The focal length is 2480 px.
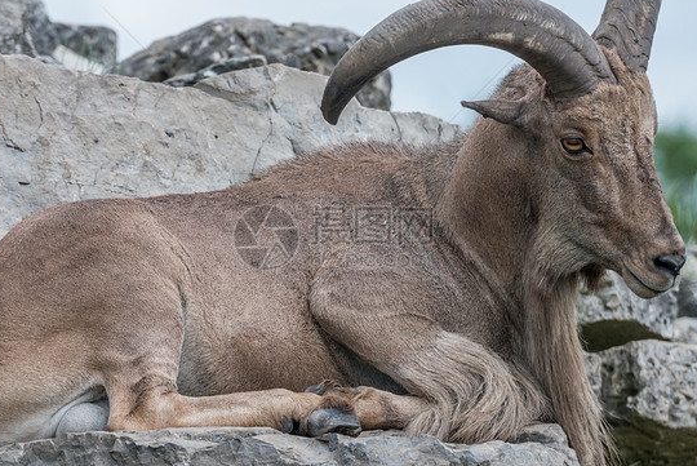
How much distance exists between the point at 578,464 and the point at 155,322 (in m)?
2.04

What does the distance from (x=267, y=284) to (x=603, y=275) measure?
1696 millimetres

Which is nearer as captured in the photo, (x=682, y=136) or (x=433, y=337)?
(x=433, y=337)

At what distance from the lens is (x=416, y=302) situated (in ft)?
40.3

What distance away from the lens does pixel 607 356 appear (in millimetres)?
16883

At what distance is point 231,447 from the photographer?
394 inches

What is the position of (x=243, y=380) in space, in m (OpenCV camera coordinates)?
(-0.51, 0.72, 12.07)

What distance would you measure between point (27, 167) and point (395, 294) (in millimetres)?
2940

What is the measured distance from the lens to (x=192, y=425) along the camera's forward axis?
10893 millimetres

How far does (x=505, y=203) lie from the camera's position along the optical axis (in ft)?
41.1

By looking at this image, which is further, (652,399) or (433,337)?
(652,399)

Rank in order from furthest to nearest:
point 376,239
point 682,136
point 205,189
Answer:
point 682,136
point 205,189
point 376,239

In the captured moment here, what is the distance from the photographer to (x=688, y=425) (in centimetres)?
1645

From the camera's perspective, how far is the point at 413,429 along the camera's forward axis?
11.3 meters

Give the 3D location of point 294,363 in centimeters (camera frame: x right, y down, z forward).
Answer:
(-26, 64, 1215)

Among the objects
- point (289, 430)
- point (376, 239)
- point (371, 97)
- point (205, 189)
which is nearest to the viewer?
point (289, 430)

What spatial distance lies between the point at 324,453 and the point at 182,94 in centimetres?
629

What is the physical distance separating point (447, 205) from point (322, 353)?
1241mm

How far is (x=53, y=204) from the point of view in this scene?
14108 millimetres

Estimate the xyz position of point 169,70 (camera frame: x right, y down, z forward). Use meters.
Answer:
(-1.55, -1.41, 21.45)

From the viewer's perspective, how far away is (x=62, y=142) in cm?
1469

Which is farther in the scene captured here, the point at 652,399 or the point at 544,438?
the point at 652,399

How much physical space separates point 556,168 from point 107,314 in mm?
2300
